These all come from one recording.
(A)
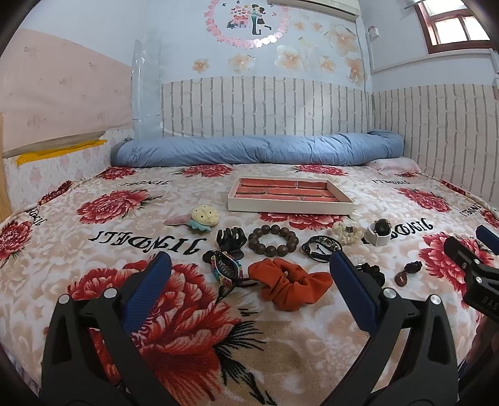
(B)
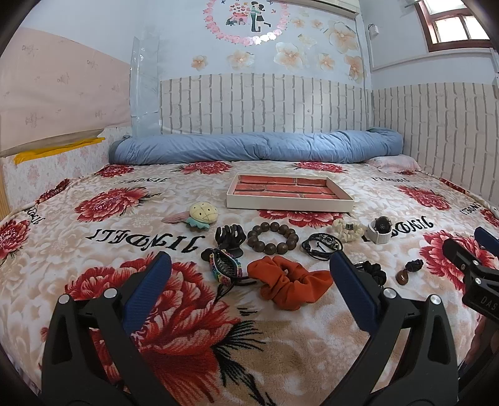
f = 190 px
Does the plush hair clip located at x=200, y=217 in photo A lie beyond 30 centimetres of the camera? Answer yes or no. yes
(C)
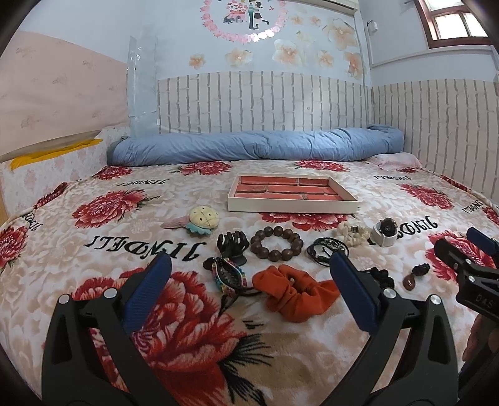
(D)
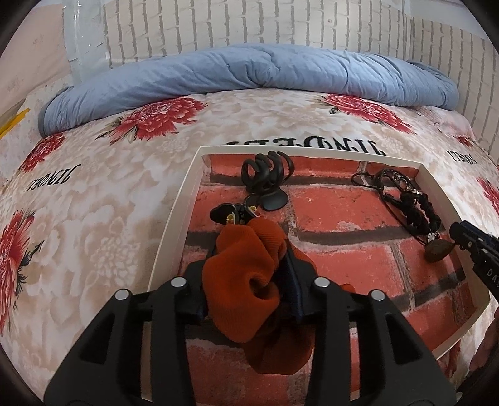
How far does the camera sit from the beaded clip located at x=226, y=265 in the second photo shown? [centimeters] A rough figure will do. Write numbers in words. twenty-six centimetres
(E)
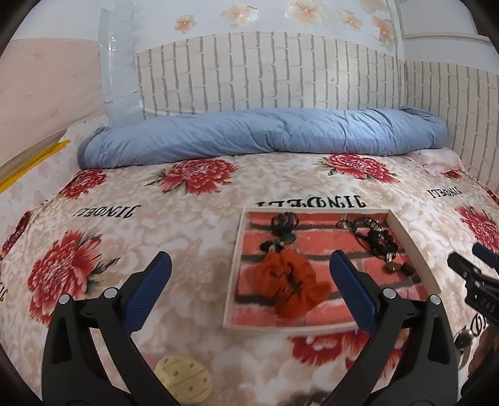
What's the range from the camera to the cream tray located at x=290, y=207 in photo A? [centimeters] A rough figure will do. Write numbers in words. forty-six centimetres
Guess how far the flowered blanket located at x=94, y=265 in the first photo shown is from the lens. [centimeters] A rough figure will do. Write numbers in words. twenty-four centimetres
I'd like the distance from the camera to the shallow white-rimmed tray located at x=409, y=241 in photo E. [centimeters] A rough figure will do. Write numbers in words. twenty-seven centimetres
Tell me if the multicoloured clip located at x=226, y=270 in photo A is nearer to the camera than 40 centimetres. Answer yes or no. yes
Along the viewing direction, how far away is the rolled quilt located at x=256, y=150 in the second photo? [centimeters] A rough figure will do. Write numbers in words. one hundred five centimetres
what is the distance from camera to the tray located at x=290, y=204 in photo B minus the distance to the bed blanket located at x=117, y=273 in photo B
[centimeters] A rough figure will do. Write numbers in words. twenty-three centimetres
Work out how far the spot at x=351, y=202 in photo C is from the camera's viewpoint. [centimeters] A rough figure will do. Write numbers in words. forty-three centimetres
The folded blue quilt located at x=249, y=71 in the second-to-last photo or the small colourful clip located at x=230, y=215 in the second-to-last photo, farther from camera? the folded blue quilt
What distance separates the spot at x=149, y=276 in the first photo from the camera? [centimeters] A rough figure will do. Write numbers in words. eight centimetres
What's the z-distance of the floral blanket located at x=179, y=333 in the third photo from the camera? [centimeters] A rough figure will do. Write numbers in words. sixteen centimetres
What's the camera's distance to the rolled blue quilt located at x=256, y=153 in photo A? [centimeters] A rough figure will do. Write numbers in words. one hundred six centimetres
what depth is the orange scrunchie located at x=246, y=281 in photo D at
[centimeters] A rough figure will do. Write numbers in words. eight centimetres
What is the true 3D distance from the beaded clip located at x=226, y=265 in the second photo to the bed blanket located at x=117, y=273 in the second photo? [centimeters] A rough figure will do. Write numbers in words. seventeen centimetres
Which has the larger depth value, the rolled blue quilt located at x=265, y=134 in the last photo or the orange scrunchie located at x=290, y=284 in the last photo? the rolled blue quilt
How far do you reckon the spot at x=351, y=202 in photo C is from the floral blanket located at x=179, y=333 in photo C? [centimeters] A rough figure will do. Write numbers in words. forty-five centimetres
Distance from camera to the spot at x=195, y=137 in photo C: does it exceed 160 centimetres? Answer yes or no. no
